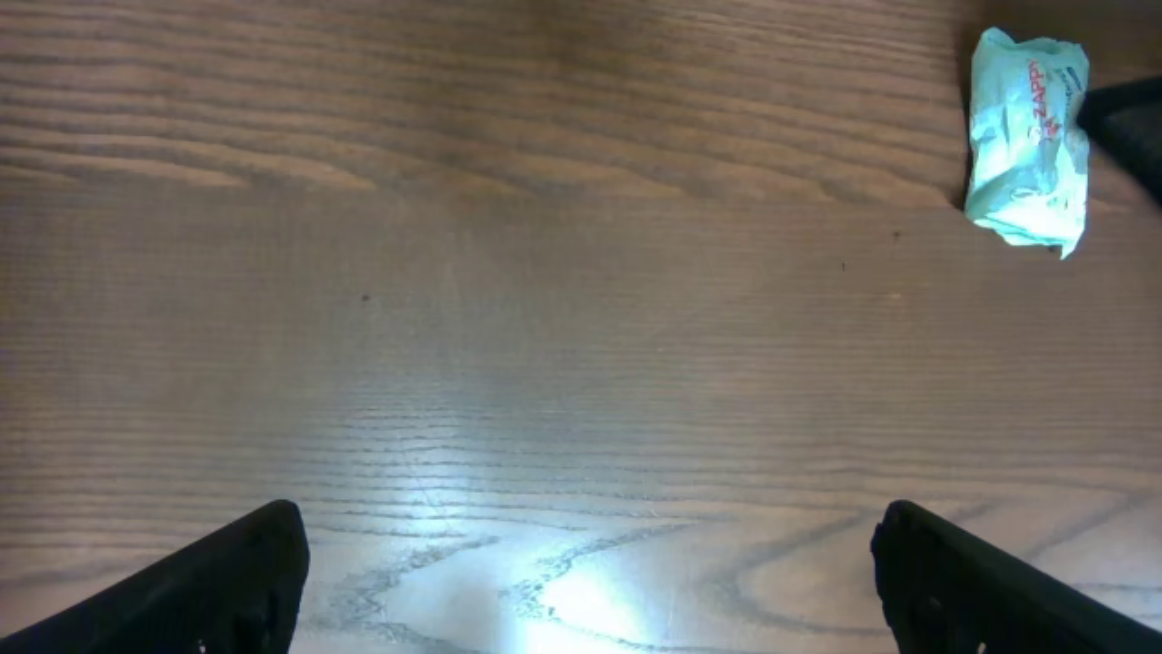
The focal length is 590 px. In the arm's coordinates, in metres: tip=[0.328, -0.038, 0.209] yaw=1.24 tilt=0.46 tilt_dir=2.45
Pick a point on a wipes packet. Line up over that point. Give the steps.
Wipes packet: pixel (1030, 75)
Spot straight below the gripper: (512, 380)
Offset right in the image: about 0.276 m
Offset up in the image: about 0.168 m
Image right, in the arm's axes = (cos(yaw), sin(yaw)) = (cos(1.24), sin(1.24)) = (0.325, 0.946)
Image up, in the arm's axes = (-sin(yaw), cos(yaw)) = (-0.946, 0.325)
Move = offset right * image right + offset up * image up = 0.276 * (0.325, 0.946) + 0.168 * (-0.946, 0.325) = (-0.069, 0.316) m
Goal = tip + move = (0.328, -0.038) + (-0.069, 0.316) = (0.259, 0.278) m
Distance to move = sqrt((-0.069)^2 + 0.316^2) = 0.323 m
Lined up before the move (within 0.02 m)? 0.323 >= 0.02, so no
